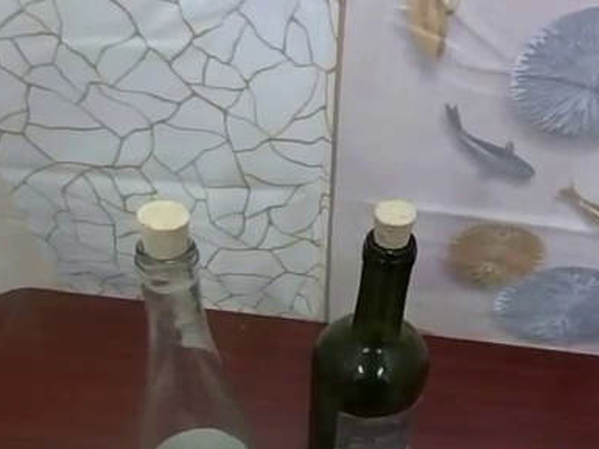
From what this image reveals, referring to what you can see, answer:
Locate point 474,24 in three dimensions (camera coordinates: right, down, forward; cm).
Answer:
(10.6, -13.2, 47.1)

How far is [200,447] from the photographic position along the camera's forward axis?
1.582 feet

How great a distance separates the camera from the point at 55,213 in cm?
66.3

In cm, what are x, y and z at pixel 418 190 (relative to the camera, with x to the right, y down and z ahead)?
(9.0, -2.7, 57.2)

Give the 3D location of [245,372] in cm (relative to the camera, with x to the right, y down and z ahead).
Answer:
(-5.5, 16.8, 75.4)

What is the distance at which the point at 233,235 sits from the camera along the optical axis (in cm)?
64.4

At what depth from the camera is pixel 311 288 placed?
0.706 meters

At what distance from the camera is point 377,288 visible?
413mm

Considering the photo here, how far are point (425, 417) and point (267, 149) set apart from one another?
296 millimetres

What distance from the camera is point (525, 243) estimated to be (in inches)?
23.46

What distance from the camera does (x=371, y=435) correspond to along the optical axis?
1.532 feet

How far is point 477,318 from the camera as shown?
2.229 ft

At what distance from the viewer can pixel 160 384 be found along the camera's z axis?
403mm
